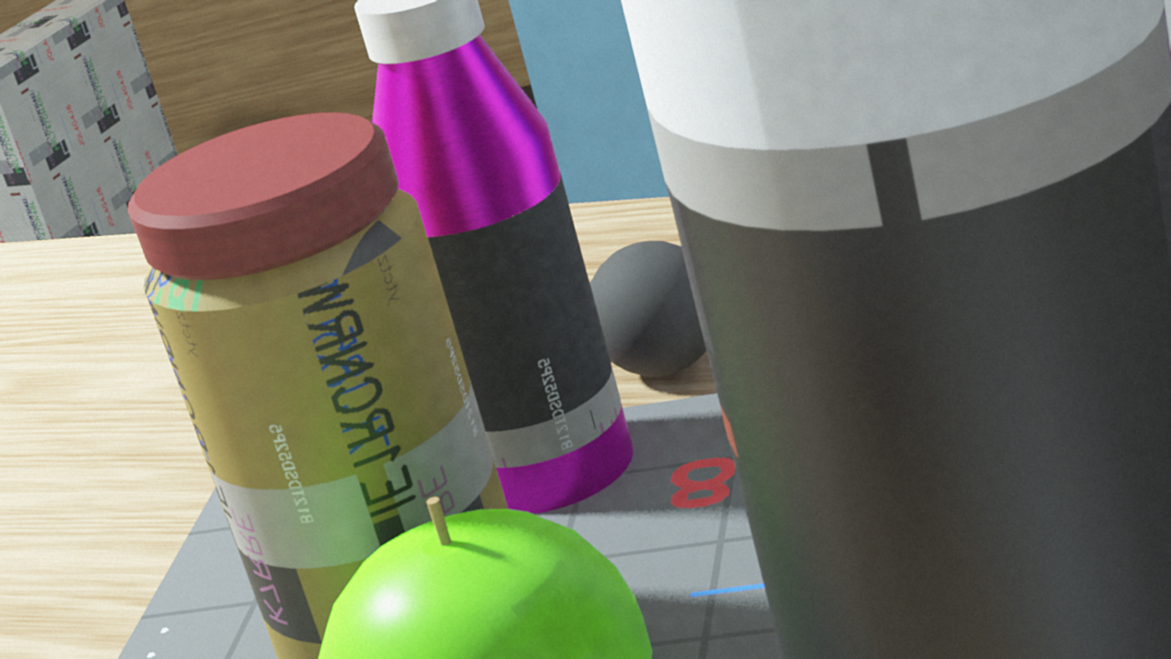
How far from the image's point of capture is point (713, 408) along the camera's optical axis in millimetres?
600

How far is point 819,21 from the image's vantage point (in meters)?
0.32

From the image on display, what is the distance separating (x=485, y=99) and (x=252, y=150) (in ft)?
0.26

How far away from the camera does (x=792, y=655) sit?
1.307ft

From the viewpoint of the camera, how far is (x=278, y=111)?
385.9cm

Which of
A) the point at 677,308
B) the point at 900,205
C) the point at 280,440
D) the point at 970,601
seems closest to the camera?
the point at 900,205

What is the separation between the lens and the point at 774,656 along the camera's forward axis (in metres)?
0.48

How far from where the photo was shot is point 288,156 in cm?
46.4

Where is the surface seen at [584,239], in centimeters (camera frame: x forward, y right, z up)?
(73.9, 0.0, 3.1)

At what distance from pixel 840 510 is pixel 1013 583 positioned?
0.102 ft

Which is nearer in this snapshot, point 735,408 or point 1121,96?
point 1121,96

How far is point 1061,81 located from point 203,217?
192 mm

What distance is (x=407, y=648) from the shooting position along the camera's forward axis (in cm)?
41.9

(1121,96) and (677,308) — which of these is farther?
(677,308)

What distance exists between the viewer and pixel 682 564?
530 mm

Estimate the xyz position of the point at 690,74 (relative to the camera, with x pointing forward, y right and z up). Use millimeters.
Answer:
(339, 17, 40)

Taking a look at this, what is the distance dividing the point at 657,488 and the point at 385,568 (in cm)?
14.4
